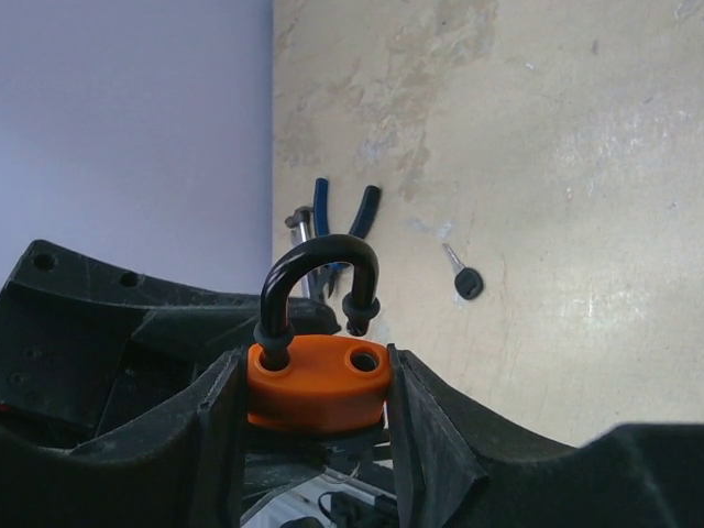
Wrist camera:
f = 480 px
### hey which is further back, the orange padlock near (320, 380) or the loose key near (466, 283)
I think the loose key.

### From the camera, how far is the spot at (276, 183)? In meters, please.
It's roughly 0.732m from the lens.

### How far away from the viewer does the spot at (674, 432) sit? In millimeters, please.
It's 35mm away.

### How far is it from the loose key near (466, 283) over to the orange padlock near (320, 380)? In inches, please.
About 13.4in.

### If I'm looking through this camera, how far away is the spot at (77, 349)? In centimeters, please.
Somewhere near 17.6cm.

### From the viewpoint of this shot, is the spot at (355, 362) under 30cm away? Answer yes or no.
yes

